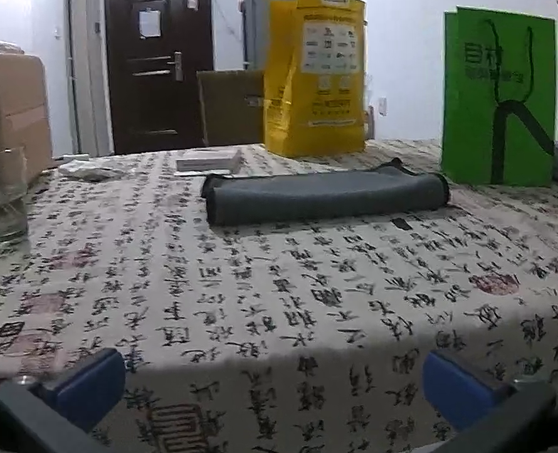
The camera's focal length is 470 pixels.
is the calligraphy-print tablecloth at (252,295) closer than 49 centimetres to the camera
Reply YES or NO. YES.
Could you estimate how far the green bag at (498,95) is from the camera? About 62.9 centimetres.
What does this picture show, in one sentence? It shows a gripper's view of a grey cloth lying on a covered table, with bags standing behind it.
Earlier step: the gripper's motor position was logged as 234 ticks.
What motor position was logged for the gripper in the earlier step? The logged motor position was 234 ticks.
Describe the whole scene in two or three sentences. A rolled or folded grey cloth with dark edges lies on a table covered with a printed cloth. Behind it stand a yellow bag and a green bag, with a clear glass and a brown box at the left edge. A dark door and pale walls are in the background, and two blue gripper fingers show at the bottom corners.
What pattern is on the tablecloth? Black calligraphy-style characters with some reddish seal-like marks
